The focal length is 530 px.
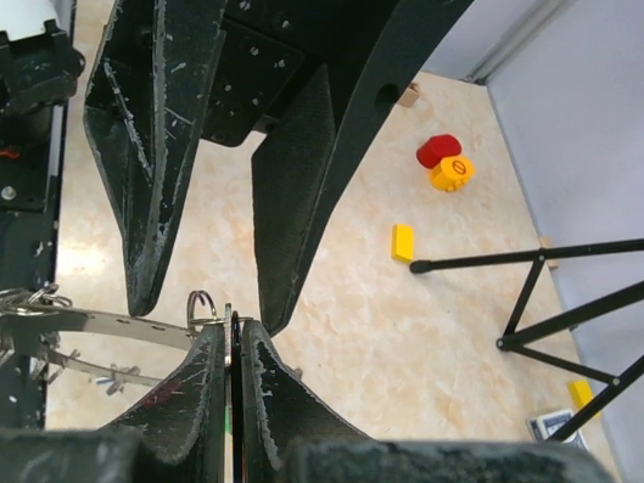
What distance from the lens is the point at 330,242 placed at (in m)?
0.68

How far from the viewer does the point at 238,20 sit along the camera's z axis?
0.520 feet

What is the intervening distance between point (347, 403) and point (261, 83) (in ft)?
1.54

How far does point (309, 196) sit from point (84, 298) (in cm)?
41.5

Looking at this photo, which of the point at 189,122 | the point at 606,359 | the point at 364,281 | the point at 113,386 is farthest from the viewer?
the point at 606,359

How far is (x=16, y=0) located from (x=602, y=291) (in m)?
0.81

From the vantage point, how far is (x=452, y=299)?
0.73m

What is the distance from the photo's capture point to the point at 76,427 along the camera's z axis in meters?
0.45

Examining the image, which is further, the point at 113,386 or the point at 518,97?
the point at 518,97

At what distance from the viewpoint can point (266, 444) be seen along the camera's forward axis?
6.6 cm

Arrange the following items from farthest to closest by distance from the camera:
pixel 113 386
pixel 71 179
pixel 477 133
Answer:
pixel 477 133 → pixel 71 179 → pixel 113 386

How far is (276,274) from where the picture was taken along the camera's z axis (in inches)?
6.70

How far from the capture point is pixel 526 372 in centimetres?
72.9

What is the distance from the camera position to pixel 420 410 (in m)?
0.62

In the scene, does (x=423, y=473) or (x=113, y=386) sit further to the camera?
(x=113, y=386)

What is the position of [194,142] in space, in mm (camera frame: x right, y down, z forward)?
(-33, -26, 135)

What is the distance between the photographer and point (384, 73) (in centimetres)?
15.4

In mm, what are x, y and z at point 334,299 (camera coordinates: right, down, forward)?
(13, 70, 638)

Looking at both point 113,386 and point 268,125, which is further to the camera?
point 113,386

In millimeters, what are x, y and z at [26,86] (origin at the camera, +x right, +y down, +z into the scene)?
(-254, -134, 426)

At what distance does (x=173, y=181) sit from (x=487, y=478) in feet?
0.38

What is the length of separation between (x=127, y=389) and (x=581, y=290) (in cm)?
67.9

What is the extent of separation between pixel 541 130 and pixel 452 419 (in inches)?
20.79
